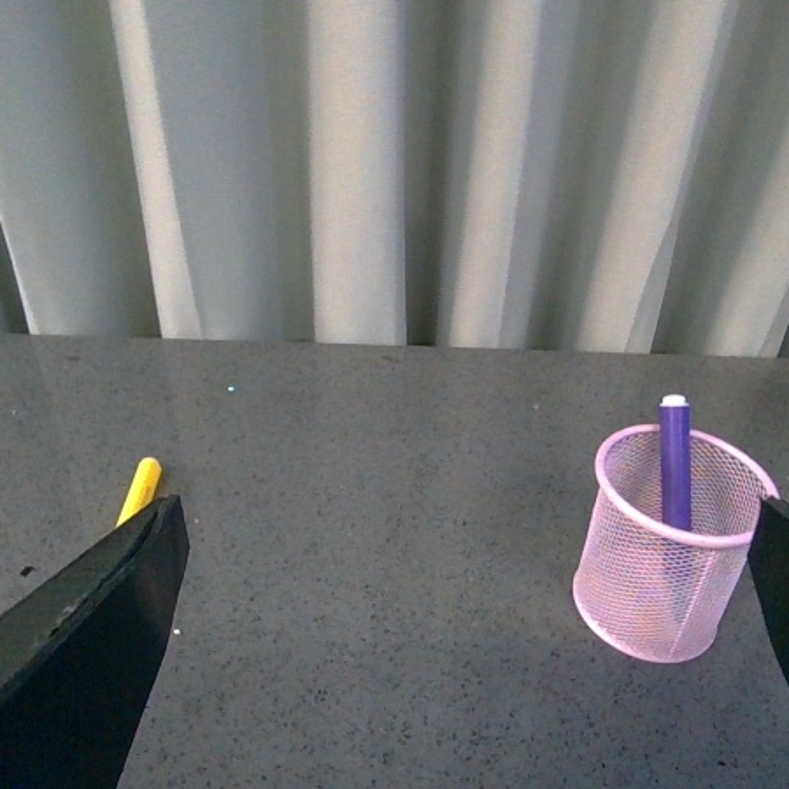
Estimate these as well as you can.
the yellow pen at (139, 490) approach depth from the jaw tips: 27.9cm.
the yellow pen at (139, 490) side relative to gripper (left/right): Left.
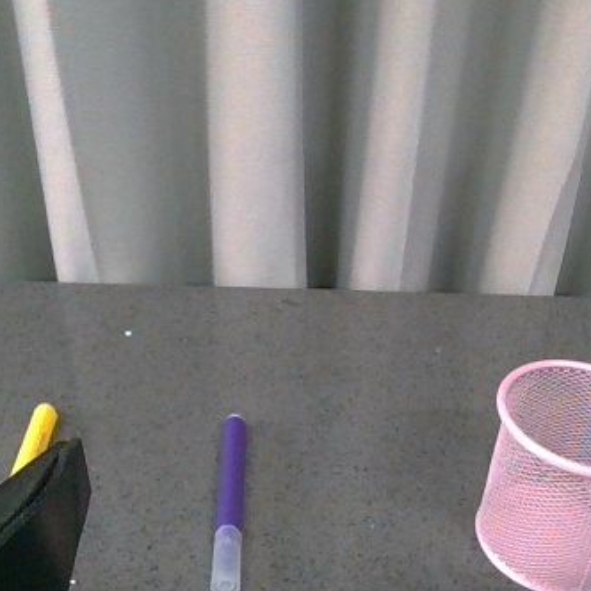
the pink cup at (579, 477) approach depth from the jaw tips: 16.3cm.
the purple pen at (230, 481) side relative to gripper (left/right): Left.
